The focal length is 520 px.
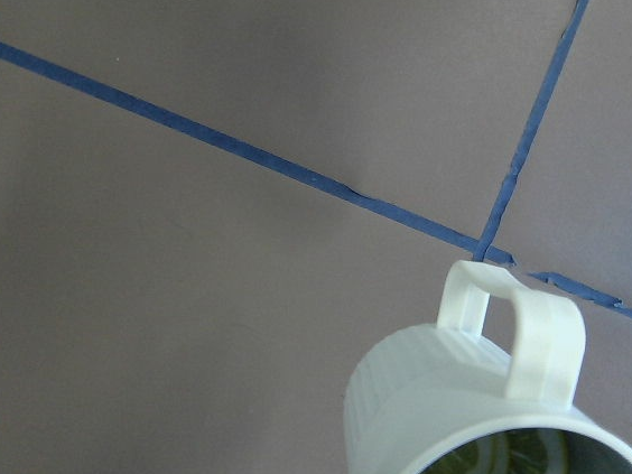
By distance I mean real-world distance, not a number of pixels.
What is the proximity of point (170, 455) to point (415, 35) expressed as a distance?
0.339m

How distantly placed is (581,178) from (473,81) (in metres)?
0.110

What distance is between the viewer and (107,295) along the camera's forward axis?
351 mm

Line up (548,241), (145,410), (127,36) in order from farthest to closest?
(548,241), (145,410), (127,36)

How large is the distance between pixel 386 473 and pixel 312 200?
24.4cm

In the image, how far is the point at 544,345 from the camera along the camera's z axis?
13.4 cm

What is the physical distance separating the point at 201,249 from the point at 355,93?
150 millimetres

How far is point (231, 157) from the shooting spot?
0.353 metres

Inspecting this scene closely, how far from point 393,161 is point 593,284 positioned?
0.183m

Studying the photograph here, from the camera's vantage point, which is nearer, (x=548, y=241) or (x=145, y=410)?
(x=145, y=410)

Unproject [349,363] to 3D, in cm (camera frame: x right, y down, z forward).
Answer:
(2.4, 9.2, 37.6)

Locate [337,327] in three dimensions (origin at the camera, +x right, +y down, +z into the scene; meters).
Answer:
(0.016, 0.065, 0.373)

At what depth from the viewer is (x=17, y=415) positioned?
1.151 ft

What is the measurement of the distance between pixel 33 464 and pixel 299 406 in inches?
7.31

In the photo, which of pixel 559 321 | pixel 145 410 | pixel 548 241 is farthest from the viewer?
pixel 548 241

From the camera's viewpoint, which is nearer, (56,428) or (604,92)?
(56,428)

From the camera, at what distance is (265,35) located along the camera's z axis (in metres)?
0.348

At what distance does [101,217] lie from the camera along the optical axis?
1.135ft

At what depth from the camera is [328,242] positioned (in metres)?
0.366

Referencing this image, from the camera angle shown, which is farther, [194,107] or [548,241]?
[548,241]

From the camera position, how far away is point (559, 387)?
0.138 metres

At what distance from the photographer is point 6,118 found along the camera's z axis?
334 millimetres

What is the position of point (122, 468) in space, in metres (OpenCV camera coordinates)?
(-0.135, 0.162, 0.363)
